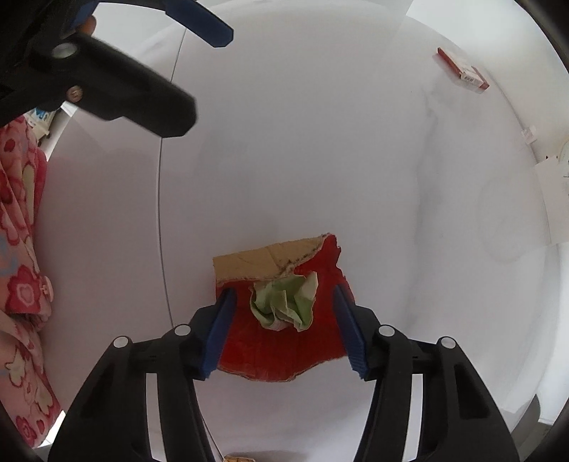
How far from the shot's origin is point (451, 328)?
15.4 cm

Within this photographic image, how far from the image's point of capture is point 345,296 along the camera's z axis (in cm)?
9.4

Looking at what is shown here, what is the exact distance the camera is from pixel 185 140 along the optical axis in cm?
16.1

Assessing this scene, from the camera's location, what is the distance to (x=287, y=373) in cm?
9.7

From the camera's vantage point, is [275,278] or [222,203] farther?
[222,203]

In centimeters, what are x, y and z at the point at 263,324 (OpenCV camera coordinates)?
(-1.1, 4.6, 10.5)

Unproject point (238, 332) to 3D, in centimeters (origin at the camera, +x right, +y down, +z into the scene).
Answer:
(-2.4, 5.2, 10.8)

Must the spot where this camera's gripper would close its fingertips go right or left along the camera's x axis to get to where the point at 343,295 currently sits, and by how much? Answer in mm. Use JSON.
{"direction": "right", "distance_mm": 26}

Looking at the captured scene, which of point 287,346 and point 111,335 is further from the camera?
point 111,335

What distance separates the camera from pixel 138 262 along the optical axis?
0.471 ft

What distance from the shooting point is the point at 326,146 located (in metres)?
0.169

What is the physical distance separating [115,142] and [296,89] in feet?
0.618

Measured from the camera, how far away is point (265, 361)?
0.099m

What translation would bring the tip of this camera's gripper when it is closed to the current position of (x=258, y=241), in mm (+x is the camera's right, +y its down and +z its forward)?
(-19, -32, 24)

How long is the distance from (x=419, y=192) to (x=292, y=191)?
0.388ft

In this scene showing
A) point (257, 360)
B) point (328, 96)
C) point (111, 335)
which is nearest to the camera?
point (257, 360)

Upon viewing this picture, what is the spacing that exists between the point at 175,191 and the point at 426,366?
18.6 centimetres

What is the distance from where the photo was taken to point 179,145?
6.30 inches

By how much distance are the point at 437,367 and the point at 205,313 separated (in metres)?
0.090

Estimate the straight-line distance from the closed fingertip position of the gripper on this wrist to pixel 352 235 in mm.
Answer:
69

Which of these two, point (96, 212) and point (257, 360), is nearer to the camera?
point (257, 360)

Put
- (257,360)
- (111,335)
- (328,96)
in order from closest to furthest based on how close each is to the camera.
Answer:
(257,360), (111,335), (328,96)

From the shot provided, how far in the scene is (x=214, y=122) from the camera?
166 millimetres

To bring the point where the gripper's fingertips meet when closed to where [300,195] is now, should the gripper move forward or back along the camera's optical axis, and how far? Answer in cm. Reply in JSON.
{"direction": "forward", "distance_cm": 3.2}

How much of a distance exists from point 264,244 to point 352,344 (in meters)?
0.096

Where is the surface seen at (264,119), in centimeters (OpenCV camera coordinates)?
(-1.7, -10.0, 16.9)

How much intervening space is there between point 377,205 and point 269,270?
0.111 m
